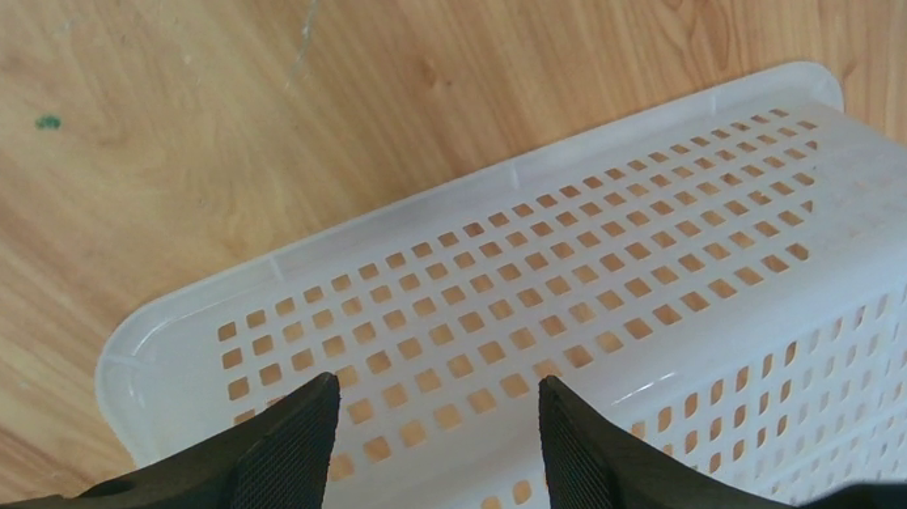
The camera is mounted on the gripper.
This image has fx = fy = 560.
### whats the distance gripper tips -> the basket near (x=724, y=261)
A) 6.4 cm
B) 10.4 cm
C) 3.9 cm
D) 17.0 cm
B

